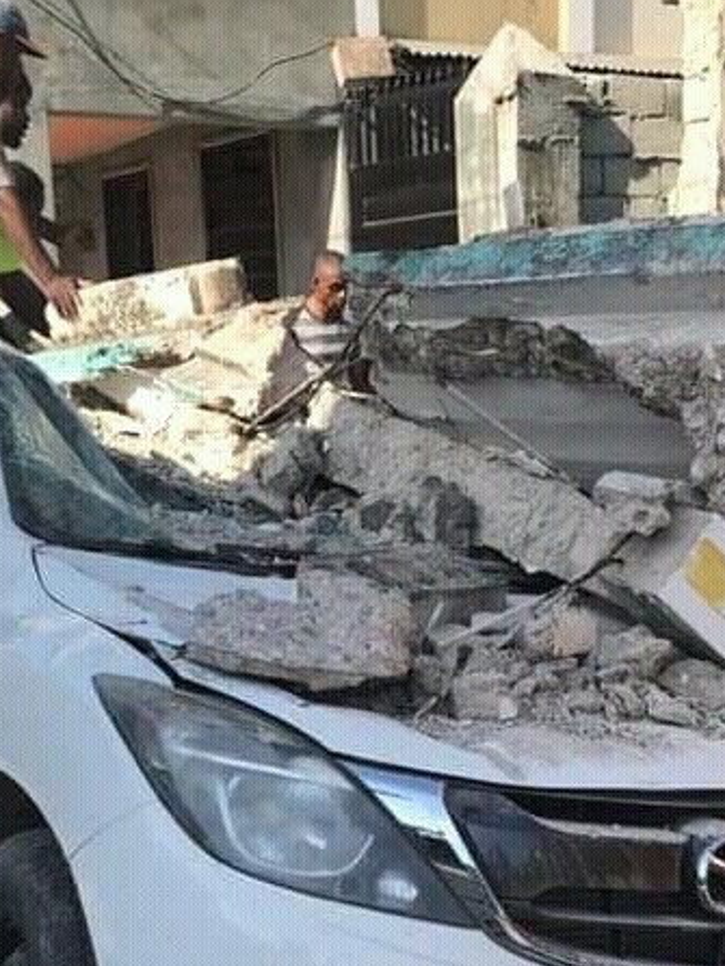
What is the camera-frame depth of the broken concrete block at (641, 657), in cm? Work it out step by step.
Edge pixels: (595, 653), (678, 653)
Actual size across the view: about 16.3 cm
Size in pixels = 678 - 595 = 83 px
Focal length: about 1510 px
Distance = focal length * actual size / size in pixels = 1510 * 16.3 / 83 = 296.5 cm
